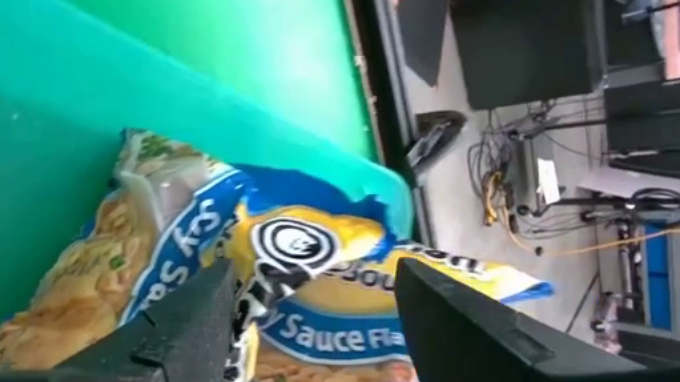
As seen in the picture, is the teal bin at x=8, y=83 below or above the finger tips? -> above
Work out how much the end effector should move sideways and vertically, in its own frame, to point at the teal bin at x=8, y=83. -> 11 centimeters left, 4 centimeters up
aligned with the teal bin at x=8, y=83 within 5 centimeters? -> no
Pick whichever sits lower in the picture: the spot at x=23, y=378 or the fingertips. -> the spot at x=23, y=378
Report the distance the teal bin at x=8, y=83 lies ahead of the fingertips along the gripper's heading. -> approximately 6 centimeters
